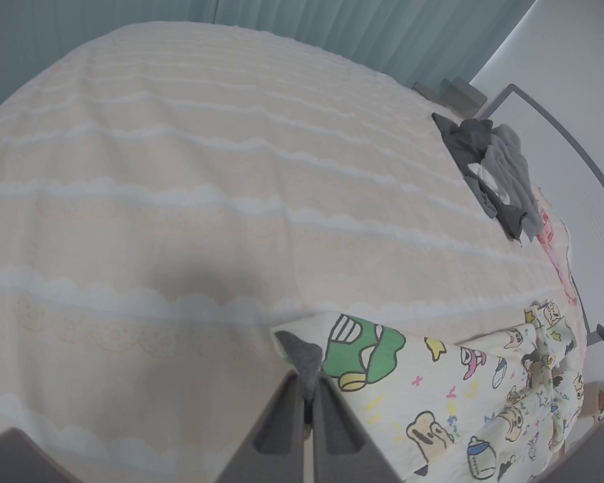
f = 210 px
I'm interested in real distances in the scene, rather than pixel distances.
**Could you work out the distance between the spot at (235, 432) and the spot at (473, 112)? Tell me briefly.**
Around 187.0 cm.

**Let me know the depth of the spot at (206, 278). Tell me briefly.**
11.4 cm from the camera.

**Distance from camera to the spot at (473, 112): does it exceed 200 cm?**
Nope.

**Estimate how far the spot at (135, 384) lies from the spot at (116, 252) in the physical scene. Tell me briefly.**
7.5 cm

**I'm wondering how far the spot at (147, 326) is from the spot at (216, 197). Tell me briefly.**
approx 9.6 cm

